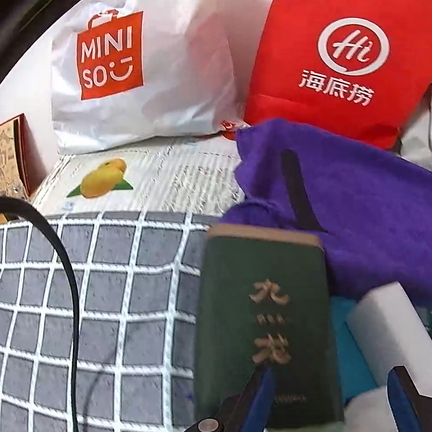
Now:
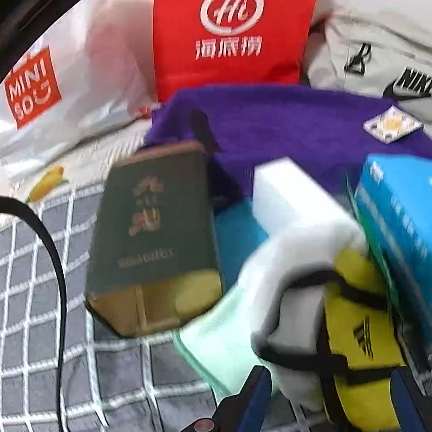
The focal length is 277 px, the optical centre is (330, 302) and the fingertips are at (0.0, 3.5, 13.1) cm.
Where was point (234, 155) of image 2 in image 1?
[342, 251]
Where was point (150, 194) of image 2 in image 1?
[272, 309]
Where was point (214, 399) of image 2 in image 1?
out of view
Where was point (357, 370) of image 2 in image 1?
out of view
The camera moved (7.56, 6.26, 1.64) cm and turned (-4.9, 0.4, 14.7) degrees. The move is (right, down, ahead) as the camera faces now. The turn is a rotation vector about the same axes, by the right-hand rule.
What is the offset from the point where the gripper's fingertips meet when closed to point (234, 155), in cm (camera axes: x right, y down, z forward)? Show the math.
In image 1: (342, 251)
Lens distortion: too large to triangulate
Depth by eye ≈ 19.0 cm
Right of the camera ≈ -7.7 cm
Down from the camera ≈ -11.8 cm
From the fingertips = (right, down, depth) - fingertips = (-7.7, -11.8, 19.0) - (0.0, 3.5, 13.1) = (-7.7, -15.3, 5.9) cm
Between the fingers? no
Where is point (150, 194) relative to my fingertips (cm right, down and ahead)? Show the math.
In image 1: (272, 309)
Lens distortion: too large to triangulate
Depth by eye ≈ 13.0 cm
Right of the camera ≈ -10.8 cm
Down from the camera ≈ -6.4 cm
From the fingertips = (right, down, depth) - fingertips = (-10.8, -6.4, 13.0) - (0.0, 3.5, 13.1) = (-10.8, -9.9, -0.1) cm
Between the fingers? no
